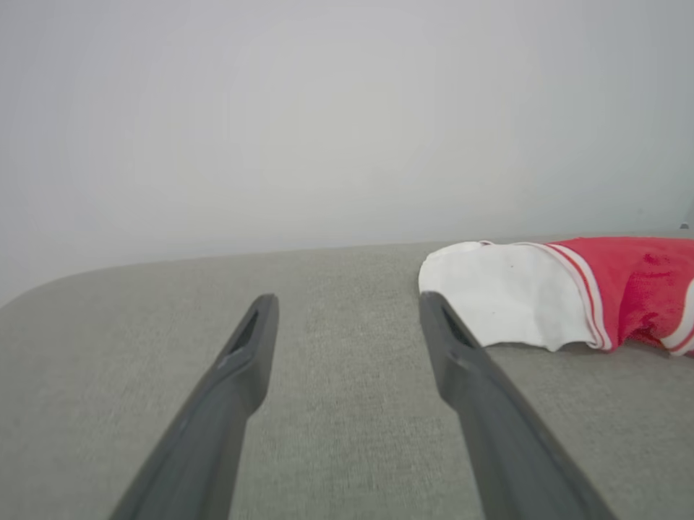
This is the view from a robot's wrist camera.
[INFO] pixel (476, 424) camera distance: 72 mm
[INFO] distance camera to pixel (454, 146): 496 mm
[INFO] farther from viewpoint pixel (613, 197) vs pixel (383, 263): Pixel (613, 197)
